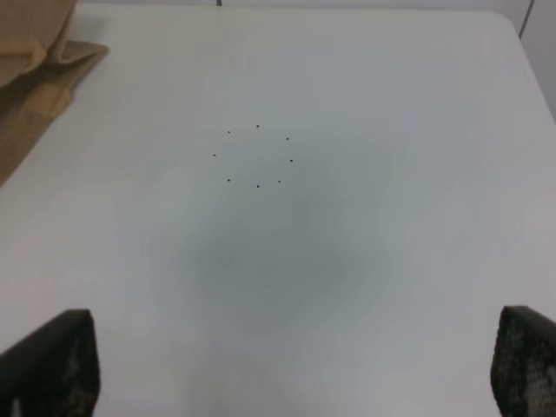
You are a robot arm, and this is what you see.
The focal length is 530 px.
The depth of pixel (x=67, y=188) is 49.4 cm.
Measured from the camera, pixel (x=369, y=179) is 51.4 cm away.
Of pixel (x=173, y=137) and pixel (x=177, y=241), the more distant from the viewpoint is pixel (x=173, y=137).
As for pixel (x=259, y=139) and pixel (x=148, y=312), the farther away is pixel (x=259, y=139).
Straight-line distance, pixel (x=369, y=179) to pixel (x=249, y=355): 21.3 cm.
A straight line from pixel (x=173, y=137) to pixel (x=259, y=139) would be 8.8 cm long.
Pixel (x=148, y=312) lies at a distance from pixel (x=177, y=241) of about 7.0 cm.
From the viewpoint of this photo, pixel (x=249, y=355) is 39.5 cm away.
